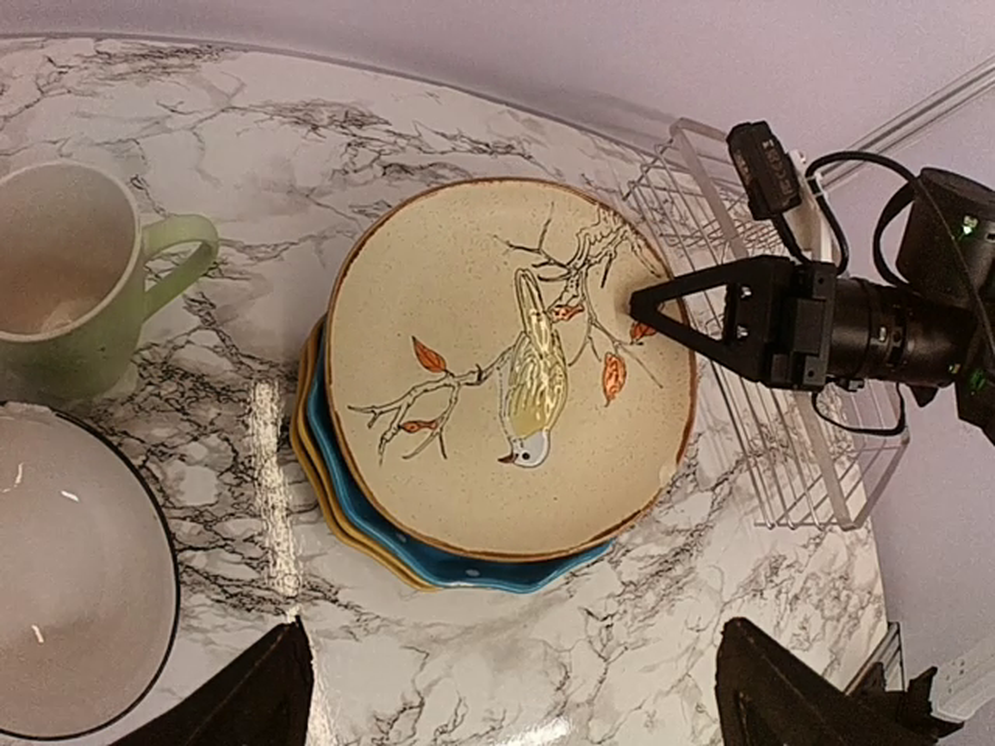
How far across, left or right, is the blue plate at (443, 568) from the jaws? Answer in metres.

0.032 m to the left

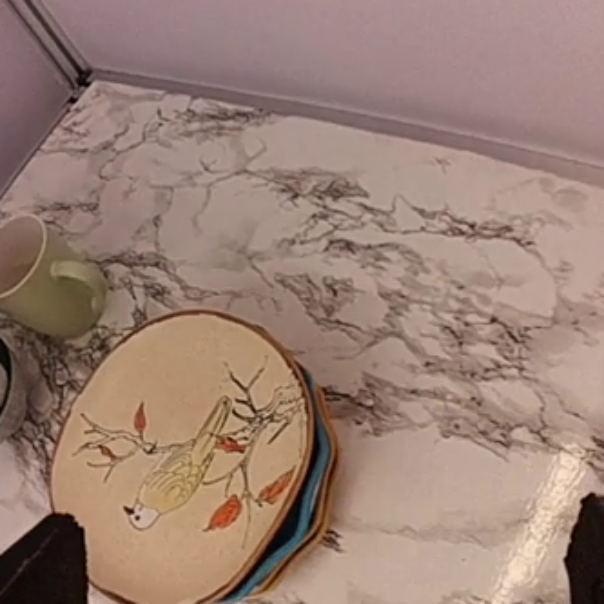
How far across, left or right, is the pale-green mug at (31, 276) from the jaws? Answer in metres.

0.217 m to the left

